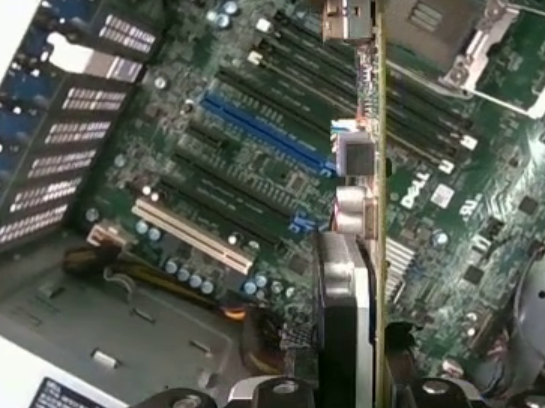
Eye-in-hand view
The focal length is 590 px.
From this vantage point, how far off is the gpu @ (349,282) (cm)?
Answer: I'd estimate 14.0 cm.
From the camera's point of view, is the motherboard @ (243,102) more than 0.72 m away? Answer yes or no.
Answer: no
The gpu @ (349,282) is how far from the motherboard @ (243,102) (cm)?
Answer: Roughly 26.3 cm.
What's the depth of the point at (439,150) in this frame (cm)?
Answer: 37.5 cm, roughly.
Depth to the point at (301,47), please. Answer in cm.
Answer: Close to 37.5 cm.
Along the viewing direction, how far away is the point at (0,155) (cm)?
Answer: 28.8 cm from the camera.
